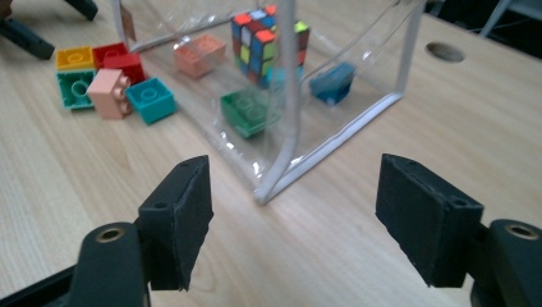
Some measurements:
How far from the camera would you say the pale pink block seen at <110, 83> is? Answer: 0.234 meters
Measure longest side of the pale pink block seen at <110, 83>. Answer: 0.042 meters
